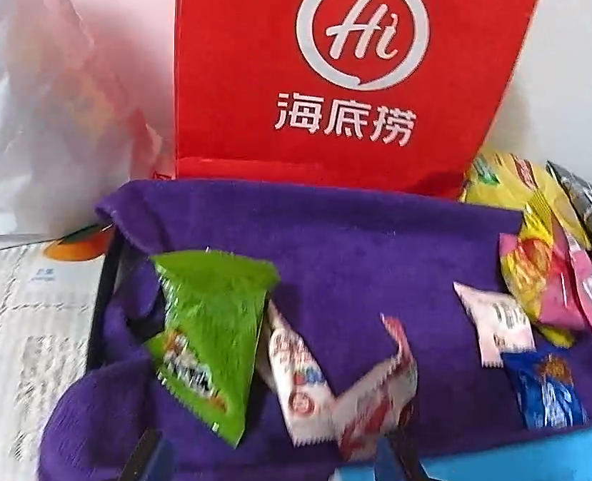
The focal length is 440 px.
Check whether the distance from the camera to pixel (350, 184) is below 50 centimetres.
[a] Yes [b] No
a
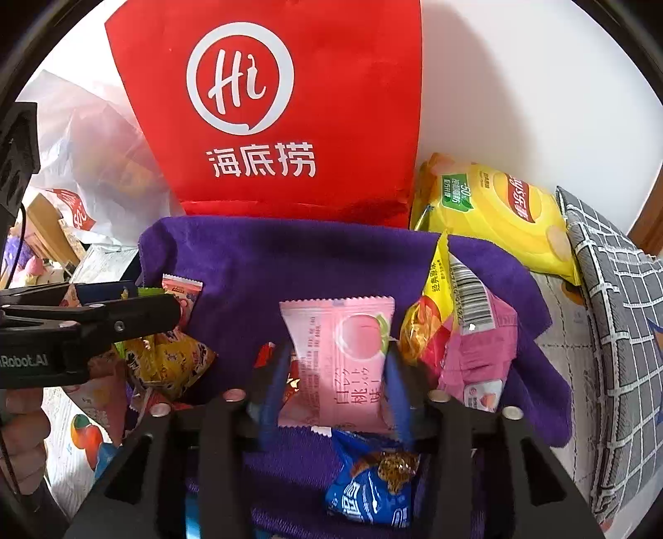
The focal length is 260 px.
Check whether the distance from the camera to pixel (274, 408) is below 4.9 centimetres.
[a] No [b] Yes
a
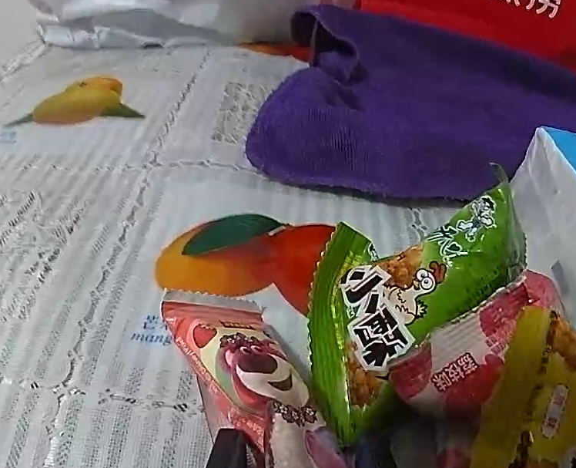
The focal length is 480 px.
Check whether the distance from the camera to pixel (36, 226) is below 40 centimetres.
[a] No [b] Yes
b
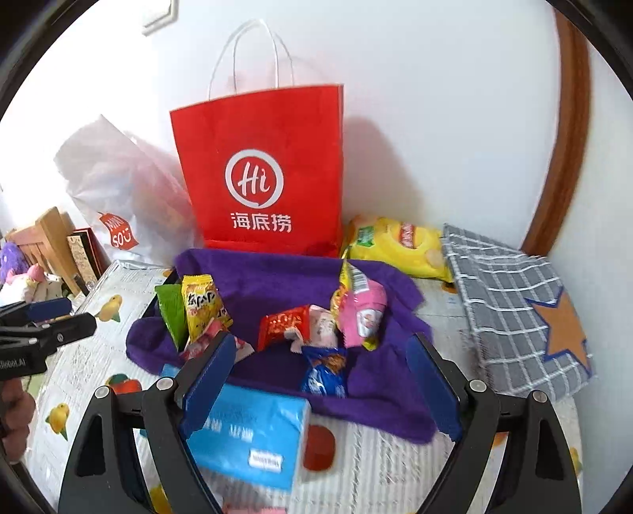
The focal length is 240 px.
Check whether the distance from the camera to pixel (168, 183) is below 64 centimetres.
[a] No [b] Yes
b
